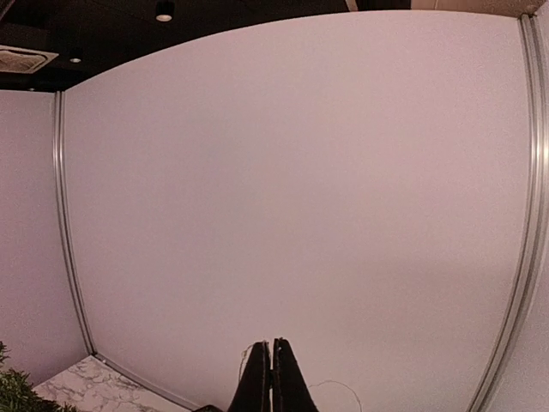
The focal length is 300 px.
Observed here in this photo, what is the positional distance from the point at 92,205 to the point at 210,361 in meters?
0.549

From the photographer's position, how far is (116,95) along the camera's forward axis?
670 mm

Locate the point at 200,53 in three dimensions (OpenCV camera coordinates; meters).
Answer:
(-0.139, -0.311, 0.551)

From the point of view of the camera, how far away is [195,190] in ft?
1.964

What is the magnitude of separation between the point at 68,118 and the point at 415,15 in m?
0.976

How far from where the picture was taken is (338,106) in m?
0.458

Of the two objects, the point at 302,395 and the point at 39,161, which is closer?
the point at 302,395

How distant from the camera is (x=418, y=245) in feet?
1.429

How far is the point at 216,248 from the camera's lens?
0.596 m

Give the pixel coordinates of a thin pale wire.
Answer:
(244, 353)

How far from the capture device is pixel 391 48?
40.6 cm

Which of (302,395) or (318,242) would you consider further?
(318,242)

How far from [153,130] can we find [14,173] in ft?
1.700

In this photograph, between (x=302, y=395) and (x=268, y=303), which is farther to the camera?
(x=268, y=303)

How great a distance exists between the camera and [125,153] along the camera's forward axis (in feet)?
2.214

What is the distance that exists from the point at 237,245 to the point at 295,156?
0.207 m

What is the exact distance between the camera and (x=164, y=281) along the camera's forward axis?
677 millimetres

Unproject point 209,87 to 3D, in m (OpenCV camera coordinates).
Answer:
(-0.114, -0.232, 0.551)
